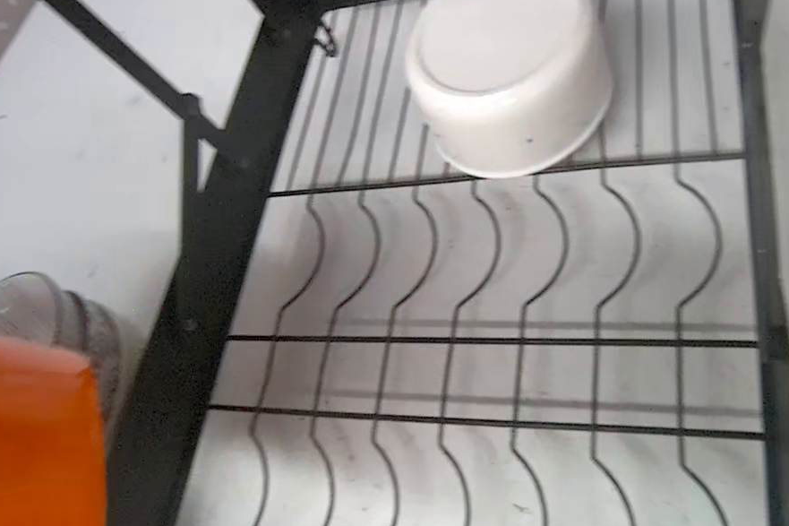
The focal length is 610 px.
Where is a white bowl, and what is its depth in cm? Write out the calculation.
Position in the image: (506, 44)
Edge pixels: (411, 93), (602, 41)
Size in the image = √((602 - 411)² + (93 - 41)²) = 198 px
Physical size ≈ 9.6 cm
Distance from the camera = focal length × physical size / size in the image = 610 × 9.6 / 198 = 29.6 cm
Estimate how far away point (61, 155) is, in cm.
52.1
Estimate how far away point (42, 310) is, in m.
0.329
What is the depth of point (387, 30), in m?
0.412
